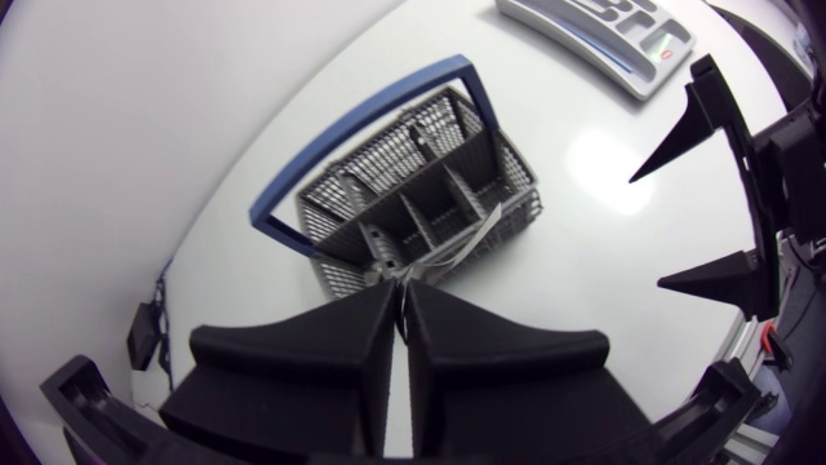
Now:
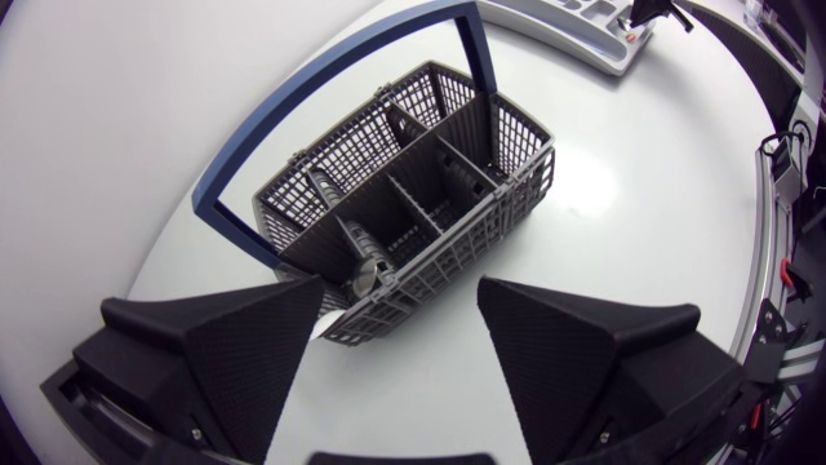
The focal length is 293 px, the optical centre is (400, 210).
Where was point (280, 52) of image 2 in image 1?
[324, 39]
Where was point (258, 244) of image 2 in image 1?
[298, 241]
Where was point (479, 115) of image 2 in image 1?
[484, 144]
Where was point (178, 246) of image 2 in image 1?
[227, 214]
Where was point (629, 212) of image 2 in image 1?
[619, 240]
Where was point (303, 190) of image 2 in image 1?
[337, 189]
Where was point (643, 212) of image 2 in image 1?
[633, 242]
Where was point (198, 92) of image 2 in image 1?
[246, 78]
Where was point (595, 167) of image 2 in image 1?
[597, 191]
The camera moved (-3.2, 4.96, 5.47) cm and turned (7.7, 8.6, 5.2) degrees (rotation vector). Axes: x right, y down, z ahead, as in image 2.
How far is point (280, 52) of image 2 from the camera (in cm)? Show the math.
In image 1: (324, 39)
Lens distortion: too large to triangulate
Depth ~ 52.4 cm
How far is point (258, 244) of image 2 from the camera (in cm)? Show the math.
In image 1: (298, 241)
Lens distortion: too large to triangulate
Depth ~ 18.1 cm
